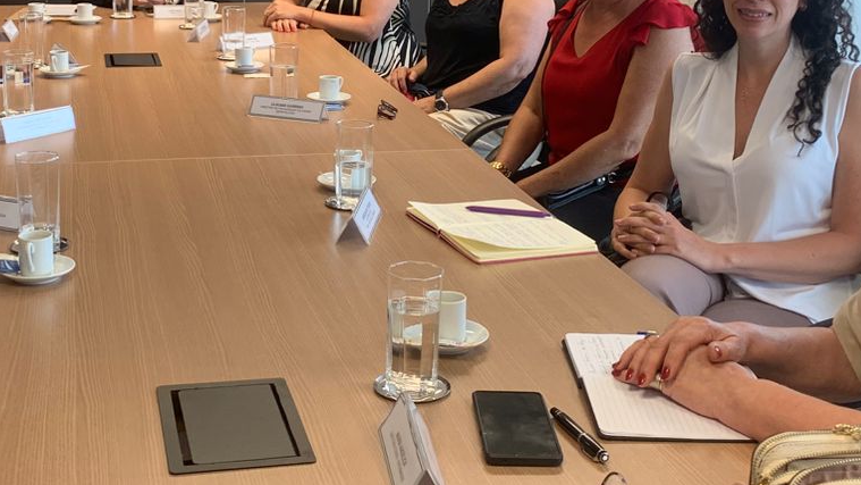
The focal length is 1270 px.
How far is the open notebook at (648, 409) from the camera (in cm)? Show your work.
Opposite edges: (565, 335), (745, 441)
Real span across the line of sight ≈ 26.2 cm
Span in pixels = √((745 − 565)² + (441 − 335)²) = 209 px
Depth = focal length × real span / span in pixels = 1270 × 26.2 / 209 = 159.2 cm
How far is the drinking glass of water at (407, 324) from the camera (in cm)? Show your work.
Opposite edges: (433, 263), (416, 402)
Real span across the line of sight ≈ 17.7 cm
Span in pixels = √((433 − 416)² + (402 − 263)²) = 140 px
Depth = focal length × real span / span in pixels = 1270 × 17.7 / 140 = 160.6 cm
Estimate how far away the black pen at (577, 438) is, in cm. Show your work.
Opposite edges: (549, 410), (608, 462)
Real span across the line of sight ≈ 9.3 cm
Span in pixels = √((608 − 549)² + (462 − 410)²) = 79 px
Depth = focal length × real span / span in pixels = 1270 × 9.3 / 79 = 149.5 cm
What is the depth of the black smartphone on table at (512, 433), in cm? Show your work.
Opposite edges: (472, 393), (561, 463)
Real span across the line of sight ≈ 13.5 cm
Span in pixels = √((561 − 472)² + (463 − 393)²) = 113 px
Depth = focal length × real span / span in pixels = 1270 × 13.5 / 113 = 151.7 cm
